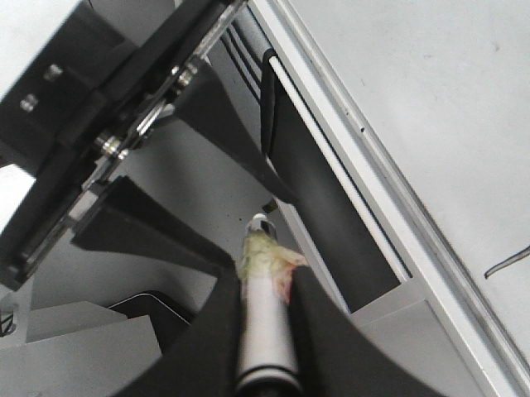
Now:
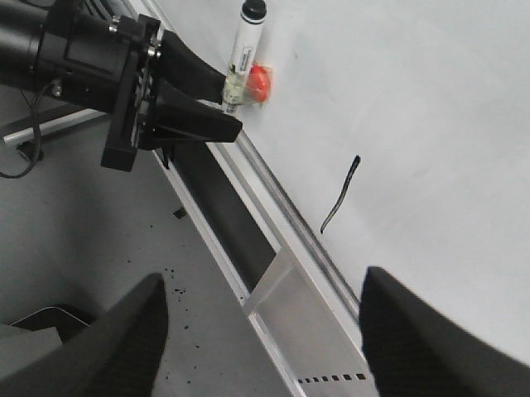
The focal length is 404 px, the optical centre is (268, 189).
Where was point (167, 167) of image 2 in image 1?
hidden
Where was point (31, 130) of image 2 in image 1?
hidden
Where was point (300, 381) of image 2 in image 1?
out of view
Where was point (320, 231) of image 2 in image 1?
[484, 275]
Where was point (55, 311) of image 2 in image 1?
[147, 298]
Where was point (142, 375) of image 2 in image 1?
on the gripper
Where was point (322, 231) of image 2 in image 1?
[487, 277]
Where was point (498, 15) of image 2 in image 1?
out of view
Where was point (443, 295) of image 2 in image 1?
out of view
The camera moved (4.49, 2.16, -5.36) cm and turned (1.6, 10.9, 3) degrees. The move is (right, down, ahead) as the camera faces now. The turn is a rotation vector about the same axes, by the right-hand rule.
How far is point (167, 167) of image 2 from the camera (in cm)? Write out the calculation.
In image 1: hidden, so can't triangulate
Depth by eye: about 76.1 cm
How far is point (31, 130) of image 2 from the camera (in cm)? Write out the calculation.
In image 1: hidden, so can't triangulate
Depth by eye: about 118.8 cm
